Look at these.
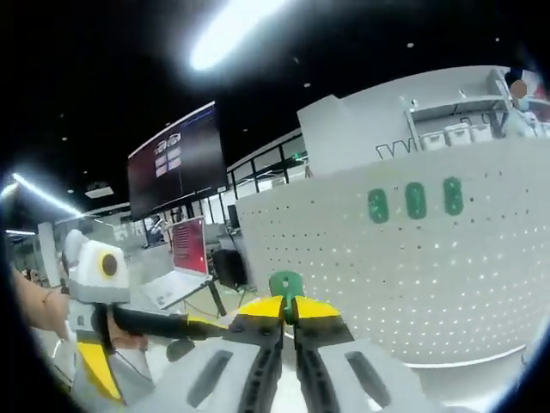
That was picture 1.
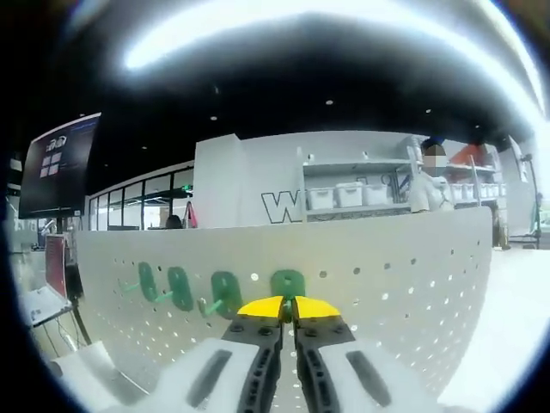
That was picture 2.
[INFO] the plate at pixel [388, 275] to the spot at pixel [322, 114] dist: 2752 millimeters
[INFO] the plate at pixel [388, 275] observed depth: 121 millimeters
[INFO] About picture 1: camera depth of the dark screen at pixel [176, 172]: 602 millimeters
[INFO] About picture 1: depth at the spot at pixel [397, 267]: 208 millimeters
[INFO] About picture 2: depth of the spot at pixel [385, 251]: 123 millimeters
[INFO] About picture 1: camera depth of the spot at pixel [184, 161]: 591 millimeters
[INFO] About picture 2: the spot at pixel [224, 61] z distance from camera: 1342 millimeters
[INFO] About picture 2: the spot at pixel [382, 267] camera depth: 122 millimeters
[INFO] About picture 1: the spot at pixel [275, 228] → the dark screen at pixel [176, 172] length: 513 millimeters
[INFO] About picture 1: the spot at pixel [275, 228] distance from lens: 352 millimeters
